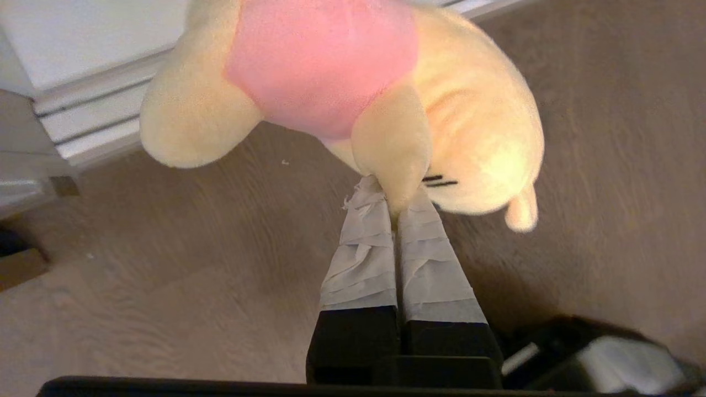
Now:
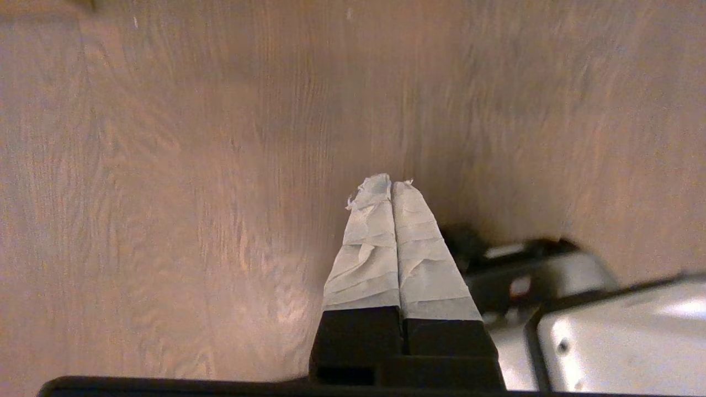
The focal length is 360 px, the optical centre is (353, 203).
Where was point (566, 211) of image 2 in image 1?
[580, 243]
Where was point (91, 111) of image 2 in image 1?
[84, 356]
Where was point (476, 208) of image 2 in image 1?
[486, 282]
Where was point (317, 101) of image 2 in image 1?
[289, 255]
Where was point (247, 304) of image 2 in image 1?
out of view
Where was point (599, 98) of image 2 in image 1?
[569, 122]
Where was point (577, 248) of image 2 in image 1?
[602, 332]
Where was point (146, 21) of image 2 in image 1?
[104, 257]
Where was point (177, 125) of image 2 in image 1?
[166, 334]
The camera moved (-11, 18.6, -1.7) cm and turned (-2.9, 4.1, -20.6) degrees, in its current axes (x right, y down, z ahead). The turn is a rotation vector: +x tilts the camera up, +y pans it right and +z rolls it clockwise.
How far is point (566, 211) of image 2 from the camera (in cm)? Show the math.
Same point in image 1: (580, 243)
Lens distortion: small
Corrected for the turn = (580, 243) rotated by (2.9, -4.1, 20.6) degrees = (520, 293)
Disparity in y = 293 − 211 = 82 px
Pixels from centre = 293 − 203 = 90 px
Depth = (focal length × move down − pixels from centre × move ahead) ÷ disparity = (360 × 18.6 − 90 × (-1.7)) ÷ 82 = (6696 − (-153)) ÷ 82 = 6849 ÷ 82 = 83.5 cm
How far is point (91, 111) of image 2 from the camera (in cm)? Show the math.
Same point in image 1: (84, 356)
Lens distortion: small
Corrected for the turn = (84, 356) rotated by (2.9, -4.1, 20.6) degrees = (10, 231)
Disparity in y = 231 − 111 = 120 px
Pixels from centre = 231 − 203 = 28 px
Depth = (focal length × move down − pixels from centre × move ahead) ÷ disparity = (360 × 18.6 − 28 × (-1.7)) ÷ 120 = (6696 − (-47.6)) ÷ 120 = 6743.6 ÷ 120 = 56.2 cm
